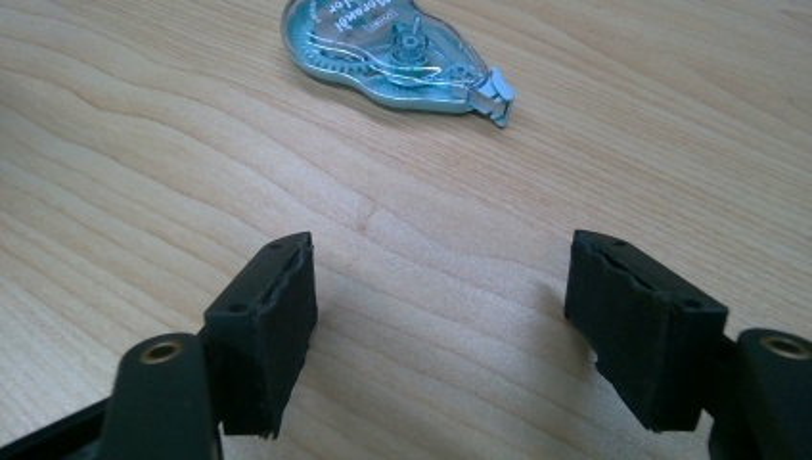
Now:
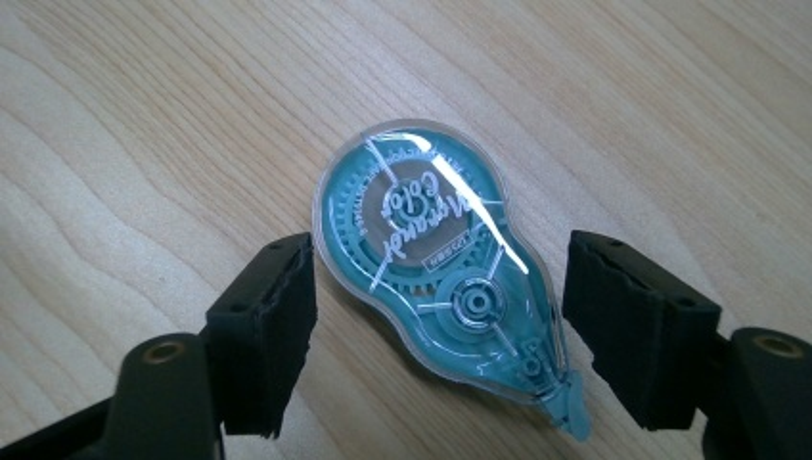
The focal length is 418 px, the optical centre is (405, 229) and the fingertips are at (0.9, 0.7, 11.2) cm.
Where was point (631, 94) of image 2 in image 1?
out of view
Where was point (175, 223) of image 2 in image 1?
[177, 78]
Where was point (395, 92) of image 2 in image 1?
out of view
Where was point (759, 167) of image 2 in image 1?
out of view
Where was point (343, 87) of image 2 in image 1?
out of view
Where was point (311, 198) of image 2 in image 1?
[278, 43]
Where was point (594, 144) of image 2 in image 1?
out of view
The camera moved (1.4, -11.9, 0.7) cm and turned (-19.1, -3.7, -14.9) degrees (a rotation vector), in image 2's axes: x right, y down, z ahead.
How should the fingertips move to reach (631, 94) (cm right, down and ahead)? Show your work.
Match in image 1: out of view, so can't triangulate
Depth by eye: about 13.0 cm
Right of the camera = (x - centre x) * depth / focal length = (631 - 405) * 13.0 / 418 = 7.0 cm
Down from the camera = (y - centre y) * depth / focal length = (94 - 229) * 13.0 / 418 = -4.2 cm
Offset = (right, down, depth) - fingertips = (7.0, -4.2, 13.0) - (0.9, 0.7, 11.2) = (6.1, -4.9, 1.8) cm
Between the fingers? no
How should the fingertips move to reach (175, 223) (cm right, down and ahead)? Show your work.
Match in image 1: (177, 78)
Lens distortion: small
Without the rotation = (177, 78) rotated by (19.1, 3.7, 14.9) degrees = (238, -166)
Shift in y = -166 - 223 = -389 px
Pixels from centre = -166 - 229 = -395 px
Depth = (focal length * move down - pixels from centre * move ahead) / shift = (418 * (-11.9) - (-395) * 0.7) / (-389) = (-4974.2 - (-276.5)) / (-389) = -4697.7 / (-389) = 12.1 cm
Right of the camera = (x - centre x) * depth / focal length = (175 - 405) * 12.1 / 418 = -6.7 cm
Down from the camera = (y - centre y) * depth / focal length = (223 - 229) * 12.1 / 418 = -0.2 cm
Offset = (right, down, depth) - fingertips = (-6.7, -0.2, 12.1) - (0.9, 0.7, 11.2) = (-7.6, -0.9, 0.9) cm
Between the fingers? no
